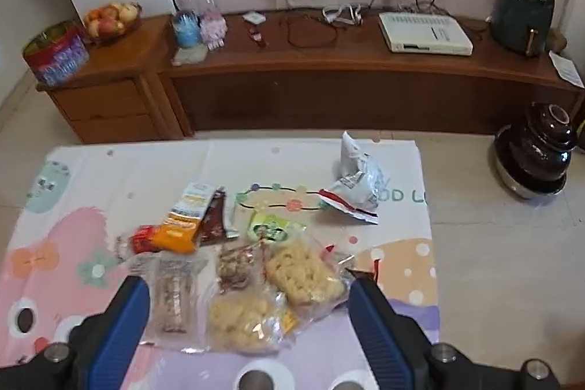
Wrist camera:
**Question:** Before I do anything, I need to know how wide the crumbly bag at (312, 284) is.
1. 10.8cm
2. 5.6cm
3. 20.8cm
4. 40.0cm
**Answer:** 2

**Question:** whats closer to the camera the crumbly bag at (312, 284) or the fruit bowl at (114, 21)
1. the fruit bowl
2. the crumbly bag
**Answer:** 2

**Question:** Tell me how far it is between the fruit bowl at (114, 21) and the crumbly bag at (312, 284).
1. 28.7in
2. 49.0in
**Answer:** 2

